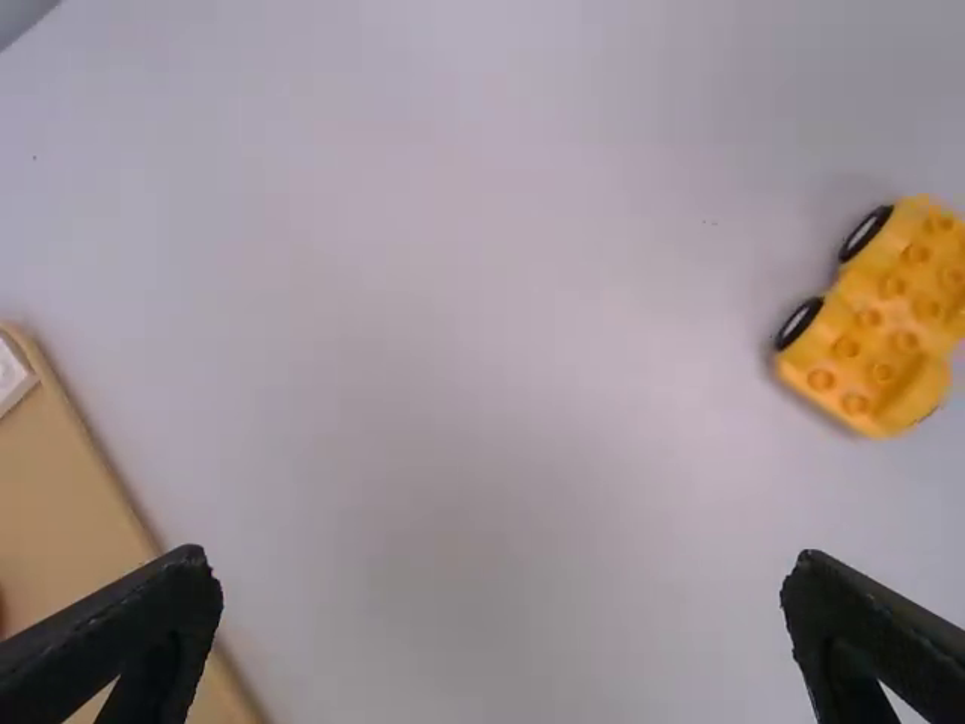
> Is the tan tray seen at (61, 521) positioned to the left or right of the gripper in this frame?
left
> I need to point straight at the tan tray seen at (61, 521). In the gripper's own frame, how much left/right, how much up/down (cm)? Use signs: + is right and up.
-22.4, -13.0
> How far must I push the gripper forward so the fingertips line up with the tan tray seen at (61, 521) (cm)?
16.5
